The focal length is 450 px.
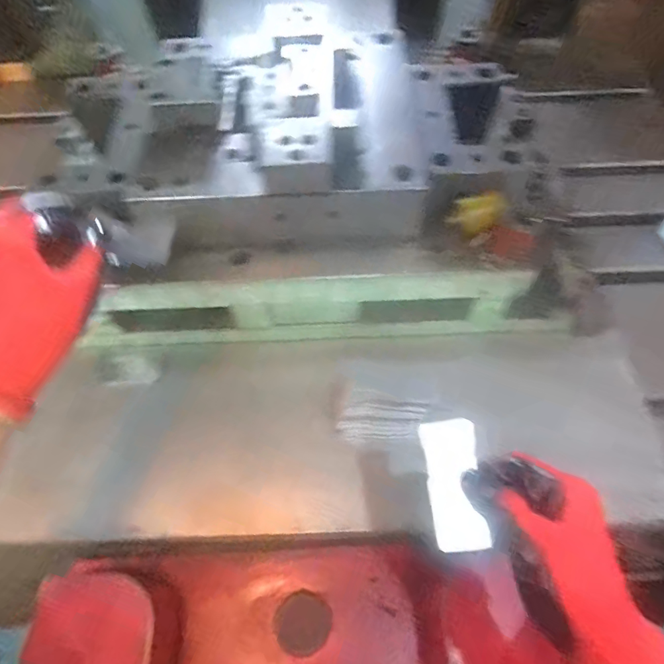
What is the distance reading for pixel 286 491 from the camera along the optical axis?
48.8cm

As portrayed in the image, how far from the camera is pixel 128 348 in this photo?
538mm

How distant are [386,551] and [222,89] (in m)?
0.56

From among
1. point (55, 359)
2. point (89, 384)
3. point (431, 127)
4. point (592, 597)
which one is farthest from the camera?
point (89, 384)

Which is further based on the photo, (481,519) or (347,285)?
(347,285)

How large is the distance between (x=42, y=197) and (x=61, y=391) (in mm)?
265

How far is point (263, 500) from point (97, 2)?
40.14 inches

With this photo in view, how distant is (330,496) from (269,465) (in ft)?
0.25

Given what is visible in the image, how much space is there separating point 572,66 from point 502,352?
2.074 ft

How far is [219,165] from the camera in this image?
1.393 ft

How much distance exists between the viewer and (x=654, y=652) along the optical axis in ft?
0.79

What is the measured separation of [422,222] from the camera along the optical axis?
0.45 metres

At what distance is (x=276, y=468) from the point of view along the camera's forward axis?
49.8 centimetres

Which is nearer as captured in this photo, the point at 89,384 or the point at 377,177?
the point at 377,177

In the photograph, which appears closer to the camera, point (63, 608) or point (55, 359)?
point (55, 359)

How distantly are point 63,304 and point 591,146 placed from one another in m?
0.95

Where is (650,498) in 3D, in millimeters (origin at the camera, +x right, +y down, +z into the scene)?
(332, 174, 467)

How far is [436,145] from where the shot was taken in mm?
449

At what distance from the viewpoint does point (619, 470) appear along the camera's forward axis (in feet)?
1.56

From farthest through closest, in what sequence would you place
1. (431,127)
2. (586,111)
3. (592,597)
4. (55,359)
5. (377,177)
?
(586,111) → (431,127) → (377,177) → (55,359) → (592,597)

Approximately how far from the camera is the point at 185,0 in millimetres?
982

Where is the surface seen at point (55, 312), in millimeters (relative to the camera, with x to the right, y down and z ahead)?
(-188, -13, 303)

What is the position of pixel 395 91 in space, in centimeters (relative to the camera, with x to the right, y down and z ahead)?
(6.7, -25.5, 47.1)
